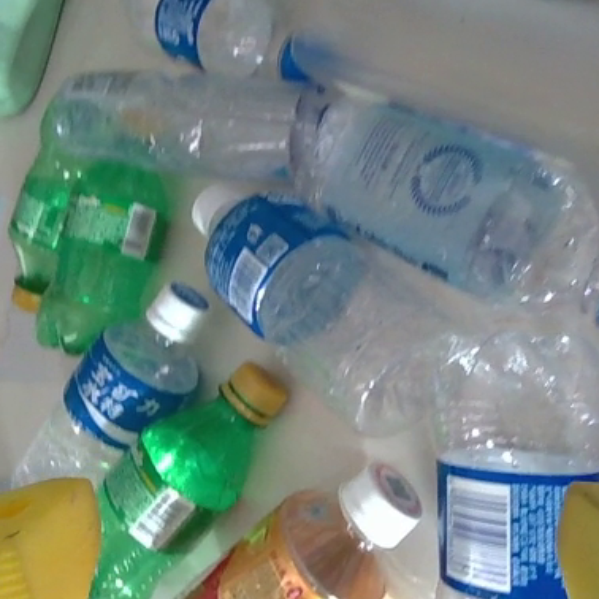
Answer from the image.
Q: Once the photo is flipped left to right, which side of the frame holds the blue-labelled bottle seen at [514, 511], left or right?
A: left
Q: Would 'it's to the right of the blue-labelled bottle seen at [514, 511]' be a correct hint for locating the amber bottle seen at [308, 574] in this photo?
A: no
